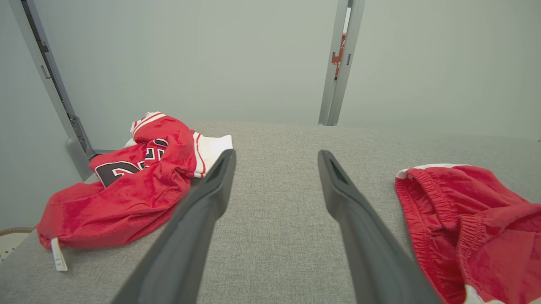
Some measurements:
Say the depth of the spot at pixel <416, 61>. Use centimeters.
about 68.1 centimeters
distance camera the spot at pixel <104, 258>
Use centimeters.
about 19.7 centimeters
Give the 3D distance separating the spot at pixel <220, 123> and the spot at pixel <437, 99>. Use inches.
about 30.9 inches
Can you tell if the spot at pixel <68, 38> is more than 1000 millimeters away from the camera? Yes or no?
no
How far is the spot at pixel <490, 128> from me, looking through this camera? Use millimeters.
about 797 millimeters
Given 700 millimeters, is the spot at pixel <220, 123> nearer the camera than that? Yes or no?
yes
